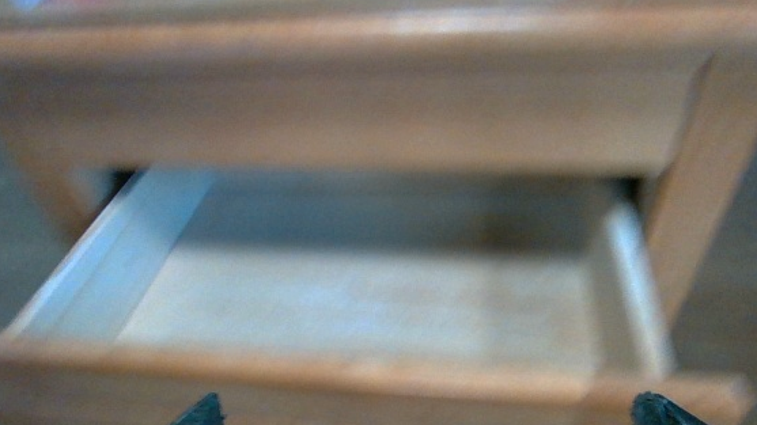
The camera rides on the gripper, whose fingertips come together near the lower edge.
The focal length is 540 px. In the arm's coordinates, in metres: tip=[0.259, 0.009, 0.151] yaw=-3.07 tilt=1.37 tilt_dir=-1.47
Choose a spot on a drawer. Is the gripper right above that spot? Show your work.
Drawer: pixel (351, 311)
Going straight down, the gripper lands: below the picture
Error right in the picture ≈ -0.052 m
Error up in the picture ≈ 0.222 m
Picture right, in the arm's axes = (cos(yaw), sin(yaw)) = (cos(-3.07), sin(-3.07)) = (-0.997, -0.072)
Picture up, in the arm's axes = (-sin(yaw), cos(yaw)) = (0.072, -0.997)
Move = error right · picture right + error up · picture up = -0.052 · (-0.997, -0.072) + 0.222 · (0.072, -0.997) = (0.068, -0.218) m
Goal = tip + move = (0.259, 0.009) + (0.068, -0.218) = (0.327, -0.209) m
Distance to move = √(0.068² + (-0.218)²) = 0.228 m
Lined up (within 0.02 m)? 0.228 ≥ 0.02, so no
